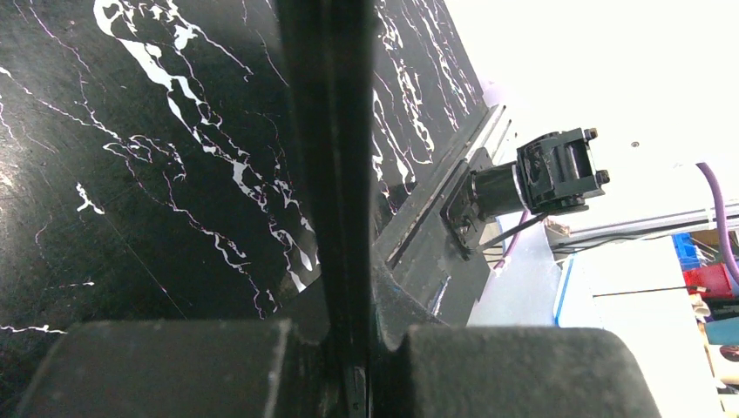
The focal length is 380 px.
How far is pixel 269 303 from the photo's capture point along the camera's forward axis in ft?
0.733

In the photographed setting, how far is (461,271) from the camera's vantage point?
42.1 cm

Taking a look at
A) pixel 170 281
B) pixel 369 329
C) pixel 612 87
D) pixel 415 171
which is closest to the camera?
pixel 369 329

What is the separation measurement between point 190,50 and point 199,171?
7.5 centimetres

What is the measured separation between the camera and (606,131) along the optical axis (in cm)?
64.1

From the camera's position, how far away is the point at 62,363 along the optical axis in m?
0.031

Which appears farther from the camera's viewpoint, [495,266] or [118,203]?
[495,266]

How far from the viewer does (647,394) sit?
0.098ft

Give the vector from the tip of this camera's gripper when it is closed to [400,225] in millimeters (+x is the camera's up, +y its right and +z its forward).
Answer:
(6, 38, 204)

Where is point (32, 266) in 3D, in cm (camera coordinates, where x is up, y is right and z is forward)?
(-2.1, -12.8, 14.5)

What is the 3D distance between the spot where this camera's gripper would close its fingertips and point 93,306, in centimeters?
11.3

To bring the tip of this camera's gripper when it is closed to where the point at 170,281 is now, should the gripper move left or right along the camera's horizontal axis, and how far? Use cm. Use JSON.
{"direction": "left", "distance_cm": 9.2}

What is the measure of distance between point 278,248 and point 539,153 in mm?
309

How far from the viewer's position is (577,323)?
2.433 ft

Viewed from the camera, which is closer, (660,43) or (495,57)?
(660,43)

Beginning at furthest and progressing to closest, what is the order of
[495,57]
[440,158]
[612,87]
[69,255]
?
1. [495,57]
2. [612,87]
3. [440,158]
4. [69,255]

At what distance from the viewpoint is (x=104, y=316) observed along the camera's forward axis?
159 millimetres

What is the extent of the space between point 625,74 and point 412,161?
1.444 feet

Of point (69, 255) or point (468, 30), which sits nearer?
point (69, 255)

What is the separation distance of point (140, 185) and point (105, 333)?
0.174 meters

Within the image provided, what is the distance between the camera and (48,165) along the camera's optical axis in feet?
0.510

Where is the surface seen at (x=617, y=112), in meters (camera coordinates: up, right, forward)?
(0.166, 0.423, 0.619)

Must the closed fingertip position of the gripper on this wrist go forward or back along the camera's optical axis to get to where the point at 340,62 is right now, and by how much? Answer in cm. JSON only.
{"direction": "back", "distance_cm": 11.1}

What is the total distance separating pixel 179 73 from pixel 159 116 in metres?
0.032

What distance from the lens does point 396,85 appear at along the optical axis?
1.340 feet

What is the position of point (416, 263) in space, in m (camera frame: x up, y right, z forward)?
(-0.048, 0.051, 0.360)

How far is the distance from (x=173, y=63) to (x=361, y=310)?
0.672 feet
